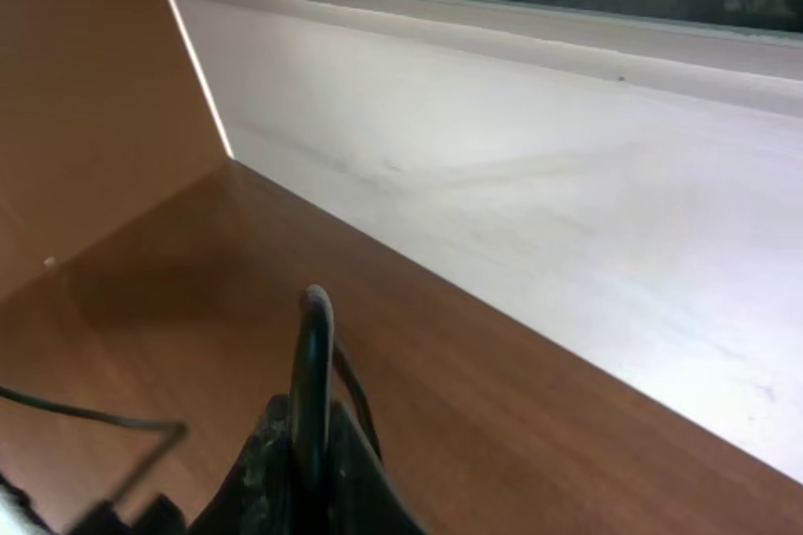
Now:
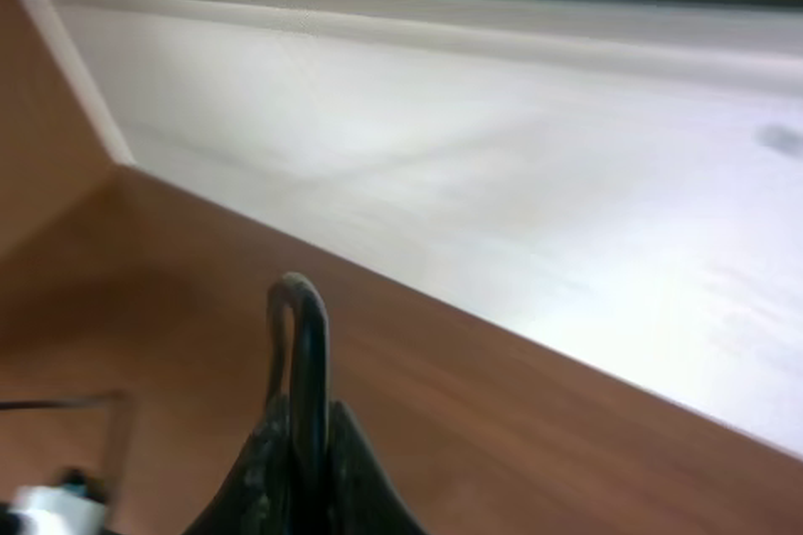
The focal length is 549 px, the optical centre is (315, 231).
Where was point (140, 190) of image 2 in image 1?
[244, 186]
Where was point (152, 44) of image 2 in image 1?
[279, 45]
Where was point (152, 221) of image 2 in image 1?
[253, 218]
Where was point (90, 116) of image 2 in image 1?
[205, 109]
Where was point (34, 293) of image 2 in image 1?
[136, 275]
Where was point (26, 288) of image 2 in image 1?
[129, 269]
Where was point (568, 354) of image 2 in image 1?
[697, 422]
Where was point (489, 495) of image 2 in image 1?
out of view
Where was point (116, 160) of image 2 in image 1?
[224, 154]
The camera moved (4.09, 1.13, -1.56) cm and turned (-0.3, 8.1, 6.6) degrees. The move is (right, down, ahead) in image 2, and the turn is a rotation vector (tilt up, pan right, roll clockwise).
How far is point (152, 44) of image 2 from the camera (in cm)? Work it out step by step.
Same point in image 1: (279, 45)
Lens distortion: small
Corrected for the turn = (279, 45) rotated by (0.3, -8.1, -6.6) degrees = (178, 48)
Disparity in x = 178 - 152 = 26 px
Pixels from centre = 178 - 315 = -137 px
Depth = (focal length * move right - pixels from centre * move ahead) / disparity = (549 * 4.09 - (-137) * (-1.56)) / 26 = (2245.41 - 213.72) / 26 = 2031.69 / 26 = 78.1 cm
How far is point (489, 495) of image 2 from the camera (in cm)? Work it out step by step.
Same point in image 1: out of view, so can't triangulate
Estimated depth: about 54.4 cm
